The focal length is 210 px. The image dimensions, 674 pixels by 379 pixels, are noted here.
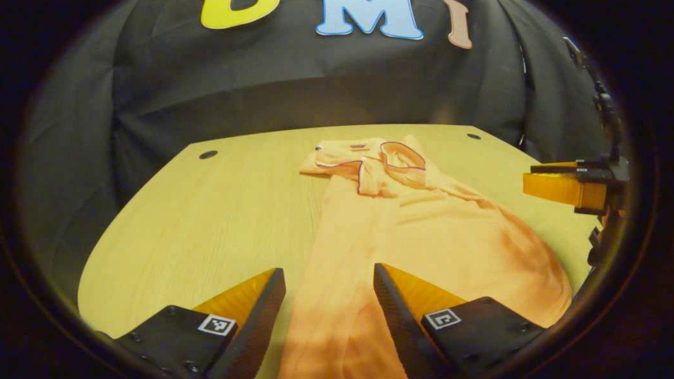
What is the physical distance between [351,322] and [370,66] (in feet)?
2.39

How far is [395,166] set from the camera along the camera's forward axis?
0.36m

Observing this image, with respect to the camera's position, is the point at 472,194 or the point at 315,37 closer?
the point at 472,194

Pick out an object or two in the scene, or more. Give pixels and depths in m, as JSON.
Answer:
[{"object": "pale wood-grain desk", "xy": [203, 221], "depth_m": 0.274}]

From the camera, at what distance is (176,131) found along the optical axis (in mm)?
584

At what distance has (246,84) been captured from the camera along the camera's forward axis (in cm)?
54.1

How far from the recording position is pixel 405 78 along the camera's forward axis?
0.59m

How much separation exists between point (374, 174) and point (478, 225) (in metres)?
0.19

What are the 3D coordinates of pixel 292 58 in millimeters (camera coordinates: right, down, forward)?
(-136, -475, 514)

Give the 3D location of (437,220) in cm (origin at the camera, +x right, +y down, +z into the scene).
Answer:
(14.3, 5.1, 26.3)

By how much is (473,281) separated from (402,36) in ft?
2.54

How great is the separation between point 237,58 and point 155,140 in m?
0.52

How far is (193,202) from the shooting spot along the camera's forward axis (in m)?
0.31

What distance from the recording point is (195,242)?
236 millimetres

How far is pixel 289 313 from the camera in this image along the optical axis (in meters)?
0.16

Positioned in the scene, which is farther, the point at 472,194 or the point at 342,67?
the point at 342,67

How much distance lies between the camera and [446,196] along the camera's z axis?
1.002 feet
